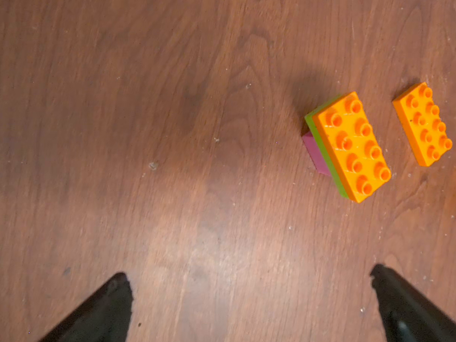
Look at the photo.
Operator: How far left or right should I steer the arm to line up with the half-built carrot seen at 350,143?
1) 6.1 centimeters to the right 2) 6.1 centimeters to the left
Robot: 1) 6.1 centimeters to the right
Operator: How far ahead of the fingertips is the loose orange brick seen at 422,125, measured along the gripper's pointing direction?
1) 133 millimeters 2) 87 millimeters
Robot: 1) 133 millimeters
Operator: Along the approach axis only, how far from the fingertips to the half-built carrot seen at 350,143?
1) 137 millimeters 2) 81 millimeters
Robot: 2) 81 millimeters
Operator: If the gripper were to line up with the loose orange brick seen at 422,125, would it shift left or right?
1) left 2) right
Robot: 2) right
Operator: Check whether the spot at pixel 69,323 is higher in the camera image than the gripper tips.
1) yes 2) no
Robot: 2) no
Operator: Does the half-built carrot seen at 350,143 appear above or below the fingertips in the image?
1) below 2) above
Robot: 2) above
